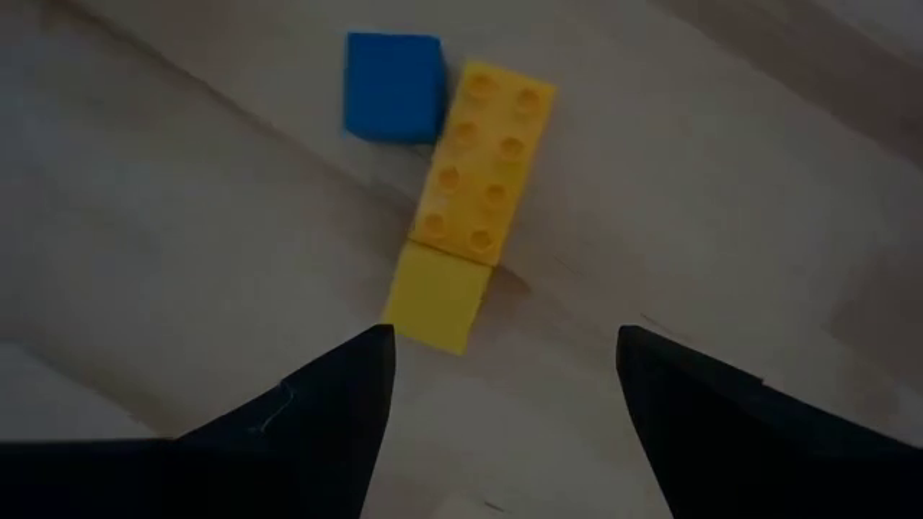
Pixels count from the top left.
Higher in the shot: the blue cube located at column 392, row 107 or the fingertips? The blue cube located at column 392, row 107
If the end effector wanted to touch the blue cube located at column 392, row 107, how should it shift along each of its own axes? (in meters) 0.034 m left, 0.050 m up and 0.060 m forward
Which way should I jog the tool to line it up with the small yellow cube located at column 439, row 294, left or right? Left
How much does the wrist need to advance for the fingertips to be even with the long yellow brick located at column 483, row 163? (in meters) About 0.064 m
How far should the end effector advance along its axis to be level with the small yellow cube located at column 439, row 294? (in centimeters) About 4.6 cm
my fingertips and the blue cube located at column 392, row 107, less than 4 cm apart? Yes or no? No
